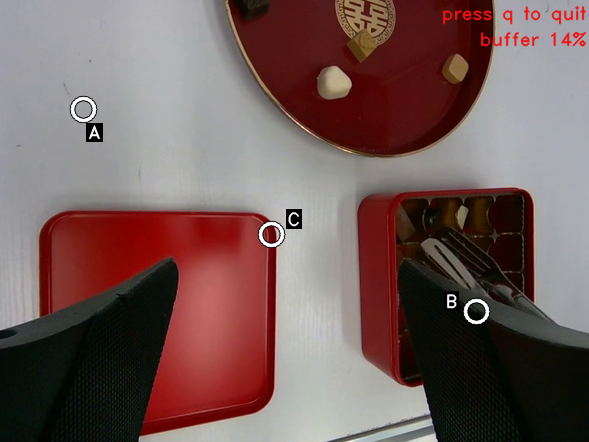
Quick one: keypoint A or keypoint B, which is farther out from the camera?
keypoint A
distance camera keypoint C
33.8 cm
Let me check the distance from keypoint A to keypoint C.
18.5 cm
